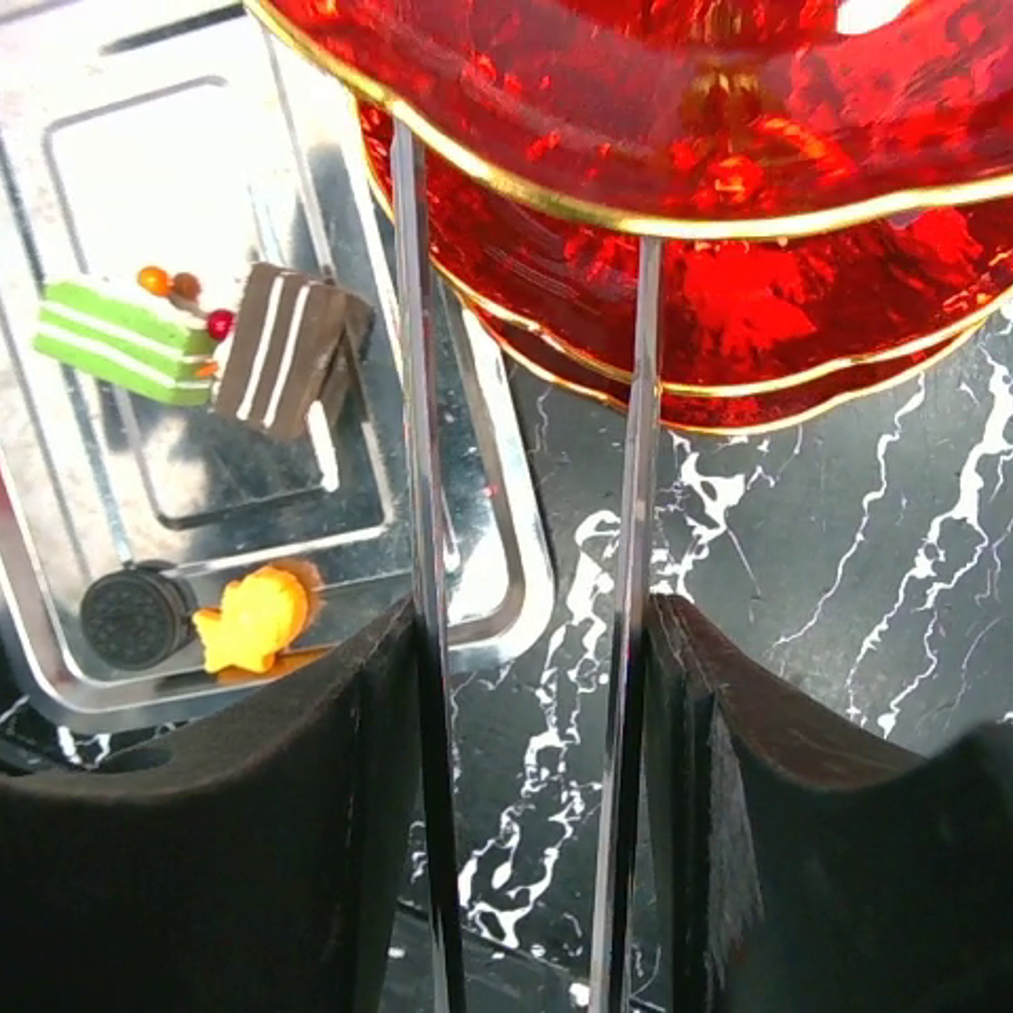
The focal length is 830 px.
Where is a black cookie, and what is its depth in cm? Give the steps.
Location: (138, 610)
Edges: (85, 633), (193, 603)
Size in the image = √((193 − 85)² + (633 − 603)²) = 112 px
Physical size ≈ 4.8 cm
Distance from the camera = focal length × physical size ÷ size in the image = 830 × 4.8 ÷ 112 = 35.6 cm
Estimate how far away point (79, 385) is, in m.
0.365
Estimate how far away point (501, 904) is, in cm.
39.1
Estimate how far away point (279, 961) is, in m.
0.070
